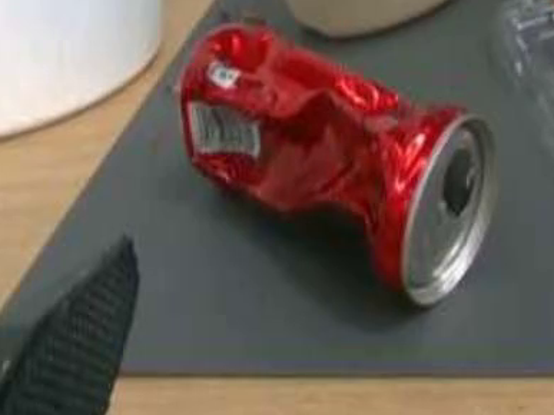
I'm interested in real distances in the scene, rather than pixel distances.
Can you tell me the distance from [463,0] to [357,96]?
223 mm

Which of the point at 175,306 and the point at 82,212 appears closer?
the point at 175,306

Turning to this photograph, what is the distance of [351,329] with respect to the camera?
0.23 m

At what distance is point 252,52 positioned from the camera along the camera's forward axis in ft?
0.99

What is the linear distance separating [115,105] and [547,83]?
24.2 centimetres

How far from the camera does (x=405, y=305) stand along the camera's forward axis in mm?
238

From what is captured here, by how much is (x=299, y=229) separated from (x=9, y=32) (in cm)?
18.2

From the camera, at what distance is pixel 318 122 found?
0.25 meters

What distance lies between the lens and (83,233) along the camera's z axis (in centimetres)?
31.2

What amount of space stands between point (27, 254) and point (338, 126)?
0.485 ft

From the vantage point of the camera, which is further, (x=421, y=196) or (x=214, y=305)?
(x=214, y=305)

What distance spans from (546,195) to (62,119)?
0.27 meters

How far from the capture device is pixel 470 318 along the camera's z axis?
229mm

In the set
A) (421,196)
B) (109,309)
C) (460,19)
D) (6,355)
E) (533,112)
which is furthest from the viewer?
(460,19)

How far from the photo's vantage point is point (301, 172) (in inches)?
10.10

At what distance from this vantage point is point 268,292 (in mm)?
257

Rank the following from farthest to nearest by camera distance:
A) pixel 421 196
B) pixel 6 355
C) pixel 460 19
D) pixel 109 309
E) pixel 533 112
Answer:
pixel 460 19
pixel 533 112
pixel 421 196
pixel 109 309
pixel 6 355

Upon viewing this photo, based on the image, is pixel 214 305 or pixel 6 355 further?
pixel 214 305

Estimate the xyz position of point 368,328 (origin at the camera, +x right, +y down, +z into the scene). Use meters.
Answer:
(0.031, 0.030, 0.234)

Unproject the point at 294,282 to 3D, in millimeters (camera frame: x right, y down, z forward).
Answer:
(7, 20, 258)

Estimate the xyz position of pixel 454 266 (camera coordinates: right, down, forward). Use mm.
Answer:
(62, 15, 238)

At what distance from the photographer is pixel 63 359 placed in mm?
98

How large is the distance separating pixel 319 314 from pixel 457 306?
0.05 metres
